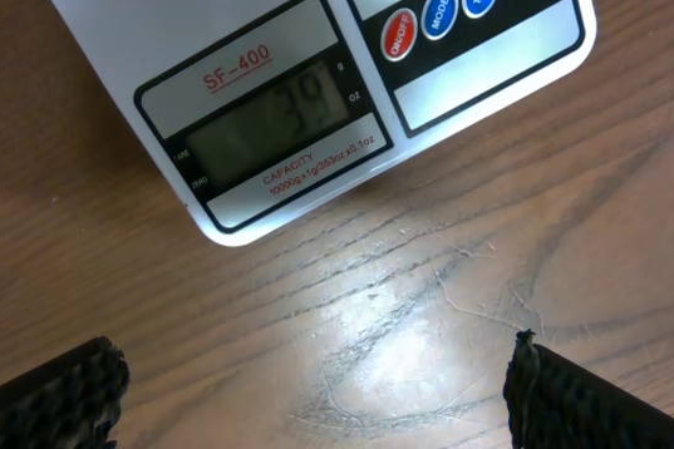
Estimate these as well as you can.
[request] Does the width of the display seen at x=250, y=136 exceed 10mm?
[reply] Yes
[request] Hey, how would you shift the scale seen at x=281, y=93 so it ends up where the display seen at x=250, y=136 is? Use the camera's left/right, up/down and forward/back. I need it in mm. Use signs: + is right and up and forward.
[reply] (-11, -13, 3)
